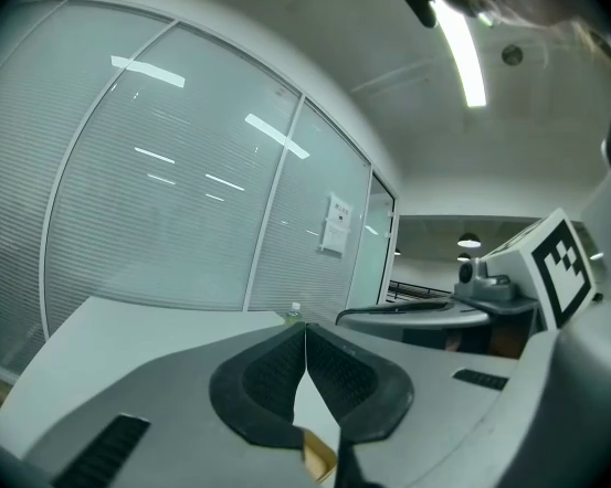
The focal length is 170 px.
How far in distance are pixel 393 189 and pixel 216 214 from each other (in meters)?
2.351

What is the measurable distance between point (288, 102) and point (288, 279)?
1.295 metres

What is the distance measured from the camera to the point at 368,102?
1702 mm

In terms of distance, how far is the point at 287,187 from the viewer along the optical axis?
1.060m

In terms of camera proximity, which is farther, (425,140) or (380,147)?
(425,140)

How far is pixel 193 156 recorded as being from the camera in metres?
0.666

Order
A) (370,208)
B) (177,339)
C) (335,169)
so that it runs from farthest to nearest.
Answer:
(370,208) > (335,169) > (177,339)

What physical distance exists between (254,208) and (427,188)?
8.377ft

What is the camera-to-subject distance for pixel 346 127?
56.13 inches

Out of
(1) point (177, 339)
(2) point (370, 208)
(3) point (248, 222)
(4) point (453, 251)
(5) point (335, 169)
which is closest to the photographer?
(1) point (177, 339)

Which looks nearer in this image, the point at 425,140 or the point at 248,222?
the point at 248,222

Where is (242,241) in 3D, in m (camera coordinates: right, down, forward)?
(-0.349, -0.016, 0.886)

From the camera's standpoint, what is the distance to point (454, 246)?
15.269 feet

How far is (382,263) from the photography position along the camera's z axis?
2.272 metres

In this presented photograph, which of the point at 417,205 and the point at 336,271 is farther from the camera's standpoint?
the point at 417,205

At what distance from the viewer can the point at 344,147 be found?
4.681 ft

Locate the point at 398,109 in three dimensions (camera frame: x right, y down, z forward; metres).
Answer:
(1.371, -1.968, 1.868)

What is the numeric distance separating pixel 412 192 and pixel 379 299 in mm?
1734

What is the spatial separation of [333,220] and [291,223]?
43.2 centimetres

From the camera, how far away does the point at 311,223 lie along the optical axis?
1220mm

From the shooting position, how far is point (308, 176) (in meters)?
1.168

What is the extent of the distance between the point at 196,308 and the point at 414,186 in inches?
120.45

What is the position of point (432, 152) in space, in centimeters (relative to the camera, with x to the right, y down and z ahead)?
(210.4, -150.4, 216.7)
